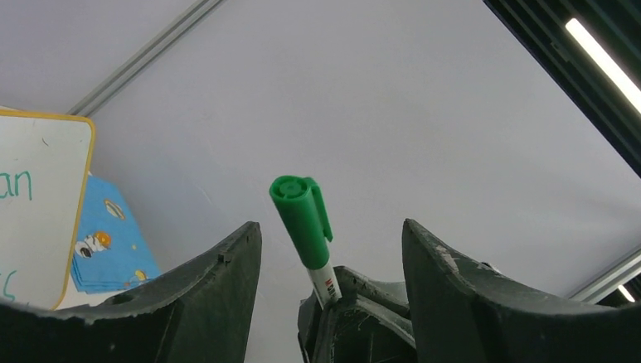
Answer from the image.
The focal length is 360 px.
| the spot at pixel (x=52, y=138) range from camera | 42.8 centimeters |
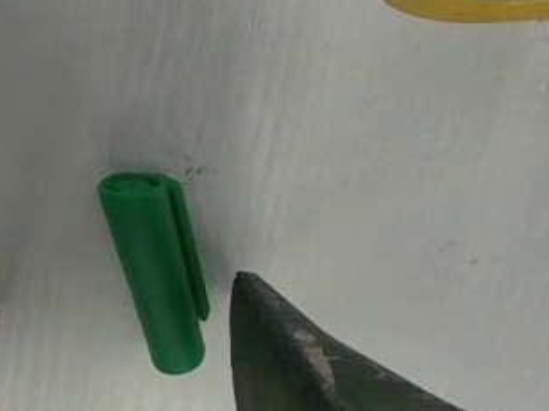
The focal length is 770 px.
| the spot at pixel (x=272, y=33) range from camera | 13.4 centimeters |
